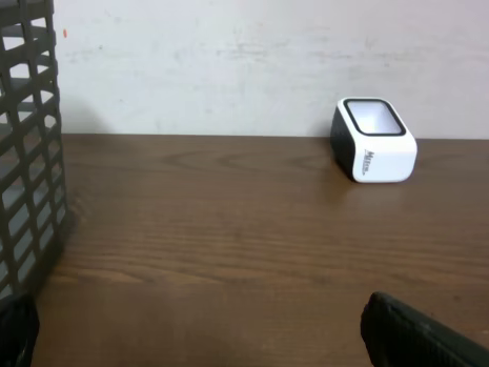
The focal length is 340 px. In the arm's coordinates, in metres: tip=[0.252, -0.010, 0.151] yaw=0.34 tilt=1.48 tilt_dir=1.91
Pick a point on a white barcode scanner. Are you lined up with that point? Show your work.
White barcode scanner: pixel (374, 146)
Spot straight below the gripper: below the picture
Offset right in the picture ≈ 0.237 m
Offset up in the picture ≈ 0.359 m
Picture right, in the arm's axes = (cos(yaw), sin(yaw)) = (cos(0.34), sin(0.34)) = (0.943, 0.333)
Picture up, in the arm's axes = (-sin(yaw), cos(yaw)) = (-0.333, 0.943)
Move = offset right × picture right + offset up × picture up = 0.237 × (0.943, 0.333) + 0.359 × (-0.333, 0.943) = (0.104, 0.417) m
New position = tip + move = (0.252, -0.010) + (0.104, 0.417) = (0.356, 0.407) m
Distance to move = √(0.104² + 0.417²) = 0.430 m
Lined up (within 0.02 m)? 0.430 ≥ 0.02, so no
